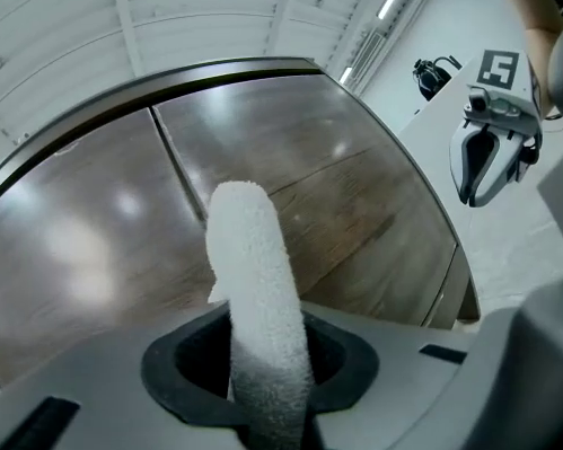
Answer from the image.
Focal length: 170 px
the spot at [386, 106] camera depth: 149 inches
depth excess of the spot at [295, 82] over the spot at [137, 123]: 4 inches
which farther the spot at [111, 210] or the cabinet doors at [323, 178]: the cabinet doors at [323, 178]
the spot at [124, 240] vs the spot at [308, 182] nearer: the spot at [124, 240]
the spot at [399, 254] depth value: 8 inches
